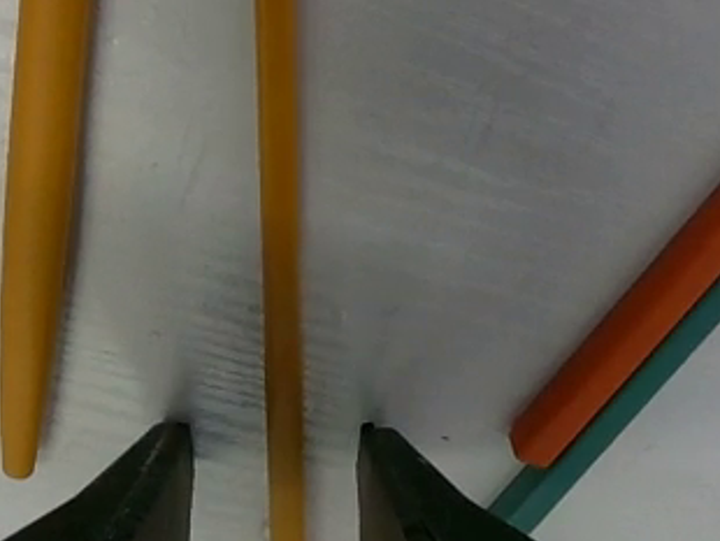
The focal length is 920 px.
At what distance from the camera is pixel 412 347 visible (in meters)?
0.138

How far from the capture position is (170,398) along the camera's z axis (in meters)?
0.139

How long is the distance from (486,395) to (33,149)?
7.8cm

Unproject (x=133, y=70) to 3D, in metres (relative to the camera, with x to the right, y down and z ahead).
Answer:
(-0.027, -0.024, 0.109)

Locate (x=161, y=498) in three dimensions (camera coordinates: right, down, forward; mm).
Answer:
(-25, 29, 114)

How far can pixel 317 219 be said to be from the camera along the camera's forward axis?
12.3 cm

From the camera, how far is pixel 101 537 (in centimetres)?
9.1

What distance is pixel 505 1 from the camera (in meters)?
0.110

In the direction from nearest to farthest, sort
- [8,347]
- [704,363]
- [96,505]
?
[96,505], [8,347], [704,363]

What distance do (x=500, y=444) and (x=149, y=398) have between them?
2.28 inches

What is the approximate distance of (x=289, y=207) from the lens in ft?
0.398

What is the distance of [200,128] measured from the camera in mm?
114

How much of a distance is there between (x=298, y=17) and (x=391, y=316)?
0.153ft

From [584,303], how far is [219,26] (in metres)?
0.066

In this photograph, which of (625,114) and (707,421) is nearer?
(625,114)

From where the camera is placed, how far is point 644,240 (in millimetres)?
132

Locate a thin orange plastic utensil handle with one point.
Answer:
(275,228)

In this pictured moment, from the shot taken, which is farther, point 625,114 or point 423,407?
point 423,407
